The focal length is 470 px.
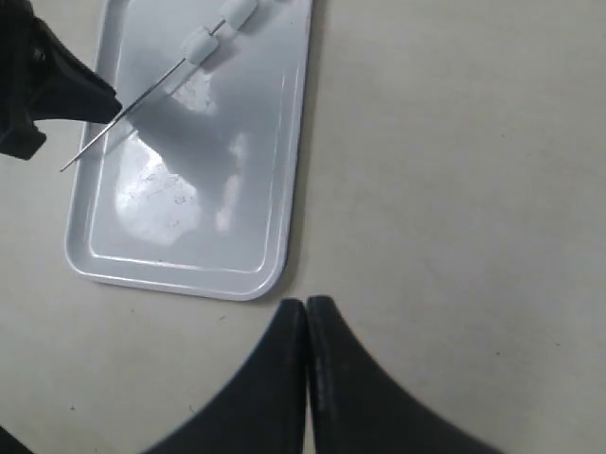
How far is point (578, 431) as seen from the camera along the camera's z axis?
0.240 meters

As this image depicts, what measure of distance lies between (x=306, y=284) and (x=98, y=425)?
196 millimetres

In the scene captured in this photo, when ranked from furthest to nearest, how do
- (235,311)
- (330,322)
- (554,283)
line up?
(235,311), (554,283), (330,322)

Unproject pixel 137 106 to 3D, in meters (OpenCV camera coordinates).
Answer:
(-0.134, -0.082, 0.384)

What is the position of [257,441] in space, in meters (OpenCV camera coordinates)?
(-0.006, 0.031, 0.061)

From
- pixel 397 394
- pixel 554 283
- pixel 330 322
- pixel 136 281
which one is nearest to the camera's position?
pixel 397 394

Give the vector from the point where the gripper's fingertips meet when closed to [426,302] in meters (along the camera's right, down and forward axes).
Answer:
(0.072, 0.023, 0.158)

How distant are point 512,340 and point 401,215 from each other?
9.3cm

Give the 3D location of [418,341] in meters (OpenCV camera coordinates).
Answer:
(0.069, 0.079, 0.276)

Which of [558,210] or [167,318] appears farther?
[167,318]

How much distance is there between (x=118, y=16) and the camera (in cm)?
40.5

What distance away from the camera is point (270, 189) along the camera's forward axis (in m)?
0.326

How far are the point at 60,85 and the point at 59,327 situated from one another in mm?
204

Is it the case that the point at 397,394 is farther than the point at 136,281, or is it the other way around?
the point at 136,281

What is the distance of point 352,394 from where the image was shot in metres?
0.074

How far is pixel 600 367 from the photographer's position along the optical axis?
24.1 cm

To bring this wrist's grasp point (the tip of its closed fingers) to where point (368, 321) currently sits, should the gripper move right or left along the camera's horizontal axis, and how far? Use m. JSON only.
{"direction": "right", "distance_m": 0.040}

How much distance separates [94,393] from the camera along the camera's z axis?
357mm

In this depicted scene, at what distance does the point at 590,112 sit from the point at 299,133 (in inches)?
6.81

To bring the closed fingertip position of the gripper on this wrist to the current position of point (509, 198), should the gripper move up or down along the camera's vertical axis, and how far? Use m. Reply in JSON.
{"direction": "up", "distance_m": 0.039}

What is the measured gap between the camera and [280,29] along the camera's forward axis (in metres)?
0.343

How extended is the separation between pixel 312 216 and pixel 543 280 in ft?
0.461

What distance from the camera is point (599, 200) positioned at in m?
0.253

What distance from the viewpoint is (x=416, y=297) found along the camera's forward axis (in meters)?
0.280

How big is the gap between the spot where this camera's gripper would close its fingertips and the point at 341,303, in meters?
0.180

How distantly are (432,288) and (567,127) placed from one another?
0.119 metres

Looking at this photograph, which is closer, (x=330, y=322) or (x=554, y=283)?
(x=330, y=322)
